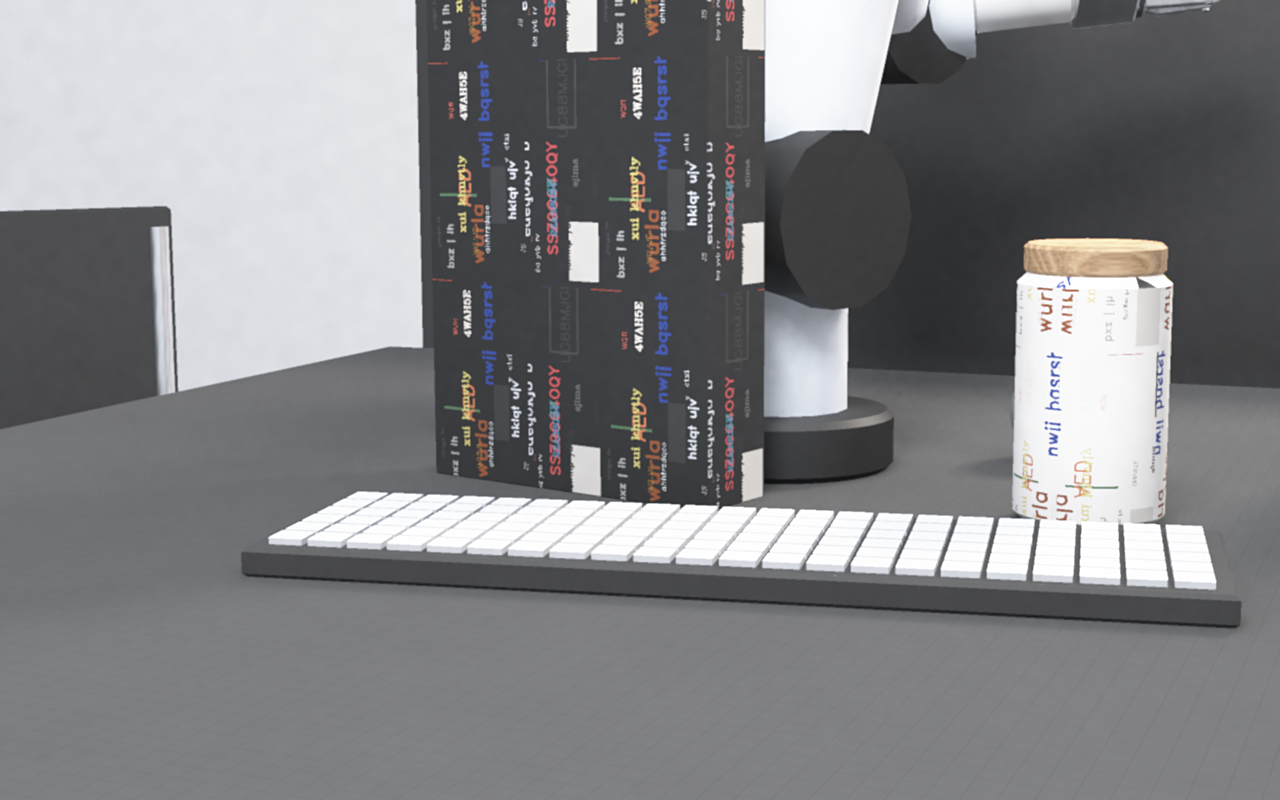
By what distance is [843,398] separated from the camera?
113.5 cm

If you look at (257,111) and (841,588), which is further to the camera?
(257,111)

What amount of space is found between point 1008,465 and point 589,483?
26.2 centimetres

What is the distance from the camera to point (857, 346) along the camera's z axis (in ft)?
5.50

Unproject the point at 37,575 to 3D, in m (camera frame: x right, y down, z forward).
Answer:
(-0.275, 0.080, 0.883)

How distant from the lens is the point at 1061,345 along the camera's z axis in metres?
0.94

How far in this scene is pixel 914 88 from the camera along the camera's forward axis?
1625 millimetres

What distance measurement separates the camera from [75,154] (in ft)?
15.99

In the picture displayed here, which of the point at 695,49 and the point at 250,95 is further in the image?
the point at 250,95

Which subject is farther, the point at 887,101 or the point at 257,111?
the point at 257,111

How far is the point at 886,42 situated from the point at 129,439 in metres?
0.55

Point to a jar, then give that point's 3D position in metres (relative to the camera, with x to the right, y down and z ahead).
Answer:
(1092, 381), at (0.221, -0.009, 0.942)

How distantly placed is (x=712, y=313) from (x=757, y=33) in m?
0.15

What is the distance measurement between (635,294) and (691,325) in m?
0.04

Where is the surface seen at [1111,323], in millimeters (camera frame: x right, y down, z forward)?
(229, -37, 937)

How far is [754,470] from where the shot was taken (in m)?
1.05

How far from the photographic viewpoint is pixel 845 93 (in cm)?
110.2

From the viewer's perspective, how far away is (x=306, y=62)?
4.73m
